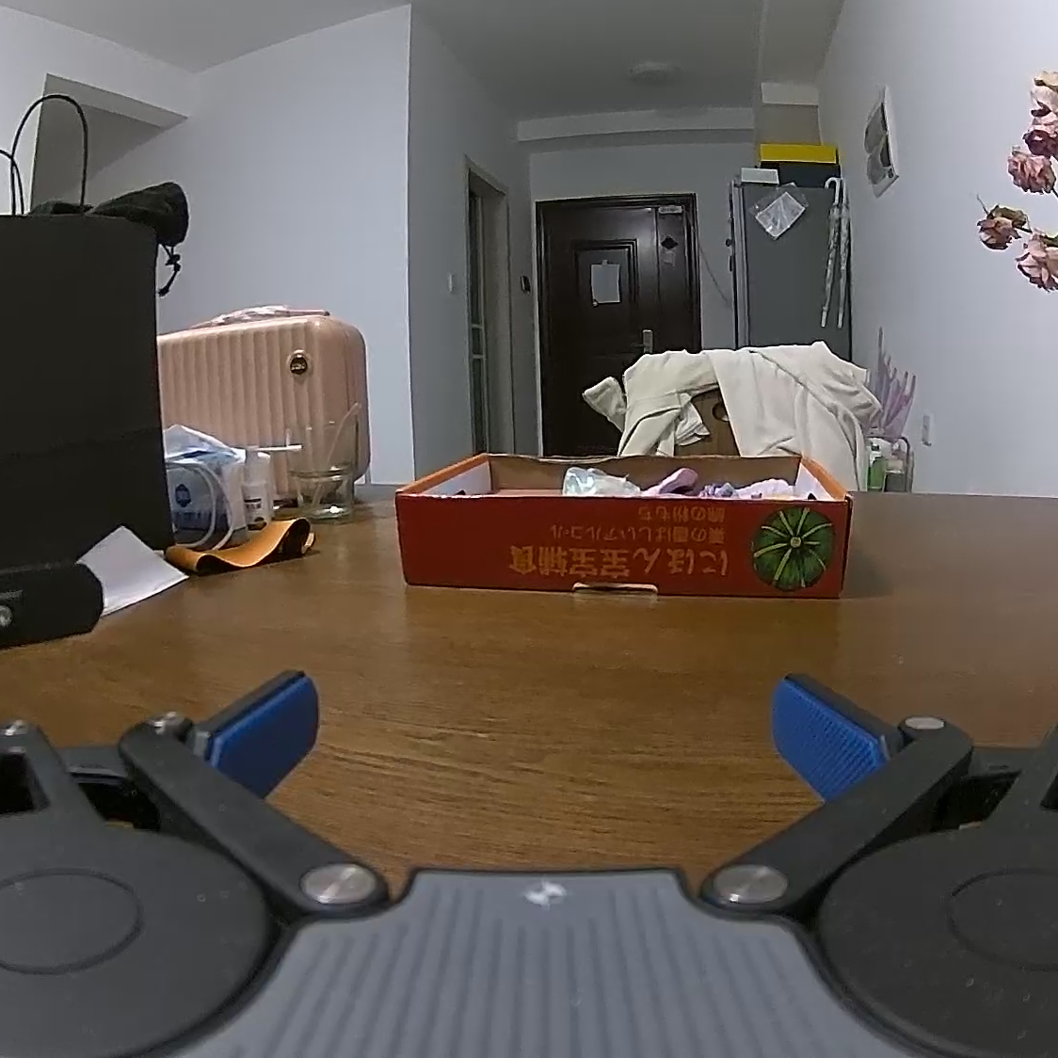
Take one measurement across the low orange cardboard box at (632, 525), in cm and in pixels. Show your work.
Physical size ≈ 32.4 cm
Opposite edges: (398, 524), (849, 527)
Size in the image = √((849 − 398)² + (527 − 524)²) = 451 px
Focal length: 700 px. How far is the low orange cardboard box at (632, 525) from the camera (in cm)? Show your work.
Distance from the camera = focal length × physical size / size in the image = 700 × 32.4 / 451 = 50.3 cm
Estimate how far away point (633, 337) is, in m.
4.938
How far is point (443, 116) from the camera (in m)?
3.192
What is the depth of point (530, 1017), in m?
0.041
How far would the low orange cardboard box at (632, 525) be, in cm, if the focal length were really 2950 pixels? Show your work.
Distance from the camera = focal length × physical size / size in the image = 2950 × 32.4 / 451 = 211.9 cm
